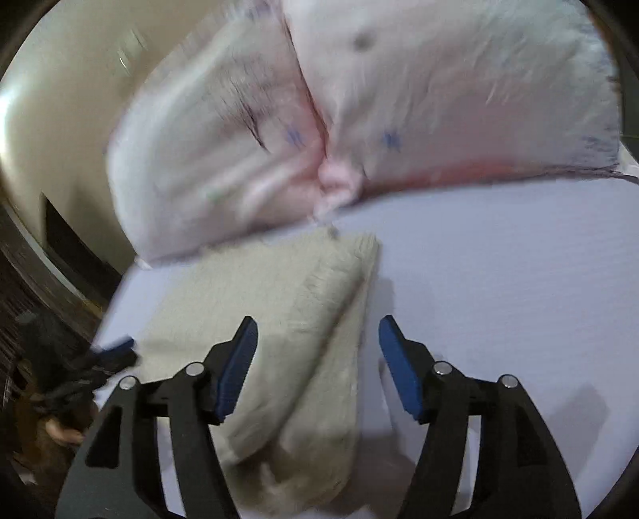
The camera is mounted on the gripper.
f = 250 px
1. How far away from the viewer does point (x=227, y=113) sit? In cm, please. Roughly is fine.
About 26 cm.
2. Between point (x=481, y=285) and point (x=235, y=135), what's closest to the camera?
Point (x=481, y=285), by the look of it.
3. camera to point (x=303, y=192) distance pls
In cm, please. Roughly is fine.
The depth is 30 cm.
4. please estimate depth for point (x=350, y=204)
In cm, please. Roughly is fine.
Somewhere near 29 cm.
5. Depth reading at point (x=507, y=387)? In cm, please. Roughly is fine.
6 cm from the camera.
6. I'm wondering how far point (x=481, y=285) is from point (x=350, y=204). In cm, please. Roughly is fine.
Close to 18 cm.
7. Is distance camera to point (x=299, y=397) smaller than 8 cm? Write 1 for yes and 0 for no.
0
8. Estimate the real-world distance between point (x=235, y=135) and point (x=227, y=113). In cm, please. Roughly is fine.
roughly 3 cm
